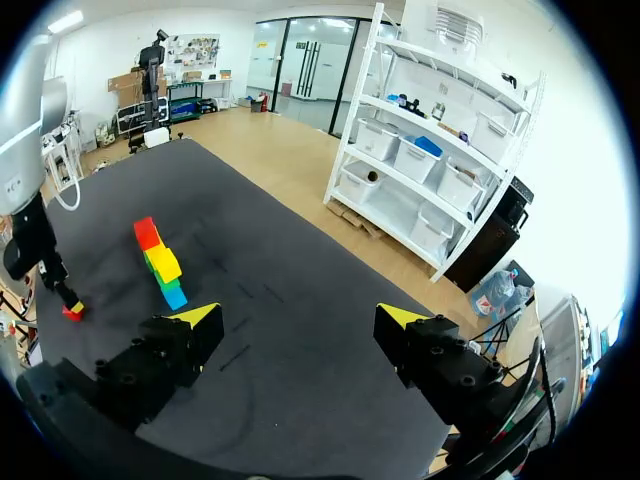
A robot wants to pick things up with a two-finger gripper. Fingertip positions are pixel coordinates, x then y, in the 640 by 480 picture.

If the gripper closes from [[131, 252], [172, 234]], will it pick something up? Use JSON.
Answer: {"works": true}

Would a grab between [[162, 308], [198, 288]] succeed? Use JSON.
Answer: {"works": false, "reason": "misses"}

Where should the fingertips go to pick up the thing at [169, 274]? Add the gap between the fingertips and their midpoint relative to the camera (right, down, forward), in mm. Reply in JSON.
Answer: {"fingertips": [[137, 257], [166, 235]], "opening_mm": 57, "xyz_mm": [-219, 18, 241]}

